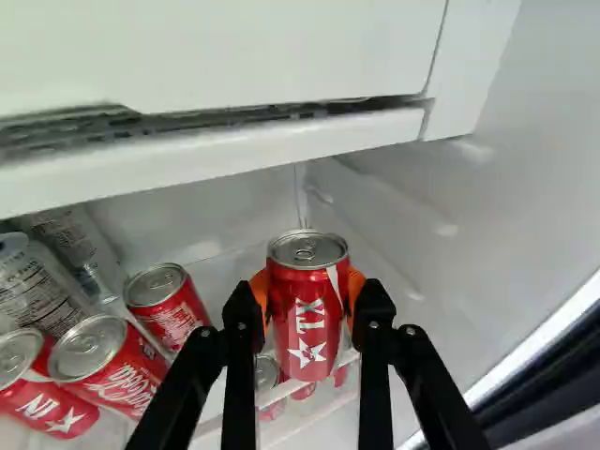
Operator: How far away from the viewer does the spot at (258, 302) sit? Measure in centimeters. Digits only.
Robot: 14.6
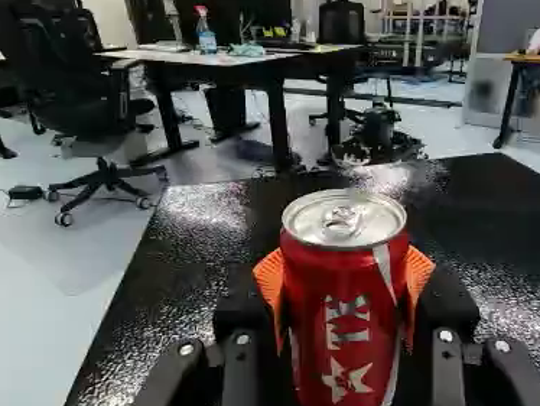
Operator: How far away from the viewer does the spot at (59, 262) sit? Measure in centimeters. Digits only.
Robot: 182.1
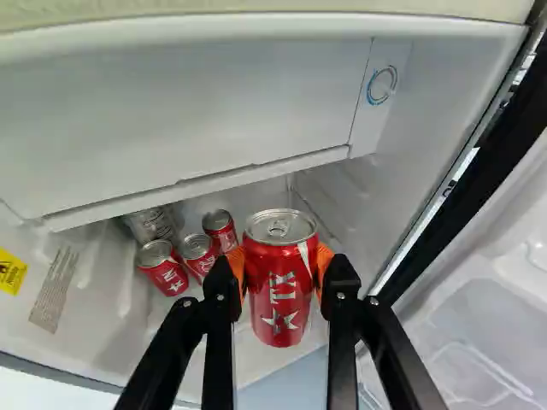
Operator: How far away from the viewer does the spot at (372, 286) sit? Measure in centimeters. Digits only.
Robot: 38.2
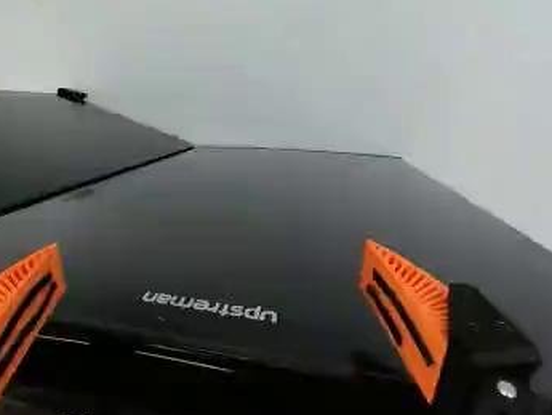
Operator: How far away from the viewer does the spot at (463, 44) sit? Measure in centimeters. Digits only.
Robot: 81.8
